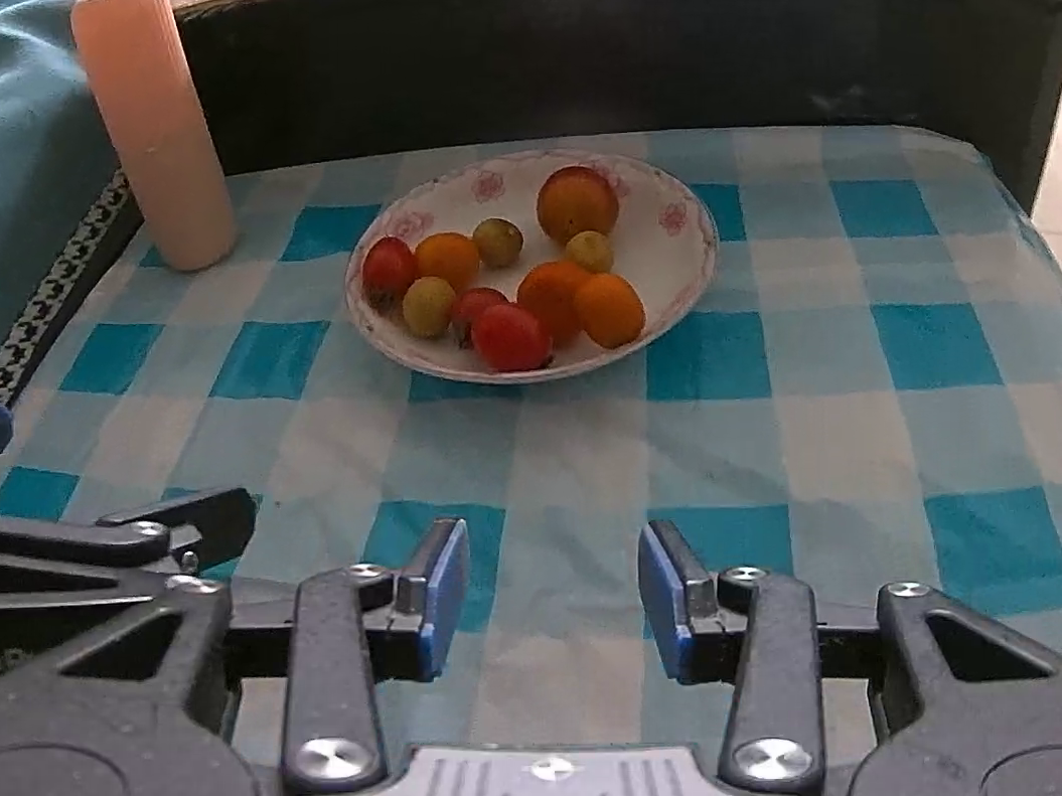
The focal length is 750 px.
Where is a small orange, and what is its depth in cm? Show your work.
Pixel: (610, 311)
Opposite edges: (586, 280), (633, 340)
Size in pixels = sqrt((633 - 586)^2 + (340 - 280)^2) = 76 px
Real size ≈ 3.1 cm
Depth = focal length * real size / size in pixels = 750 * 3.1 / 76 = 30.6 cm
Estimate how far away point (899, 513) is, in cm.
26.5
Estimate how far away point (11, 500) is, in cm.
31.3
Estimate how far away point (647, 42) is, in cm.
42.2
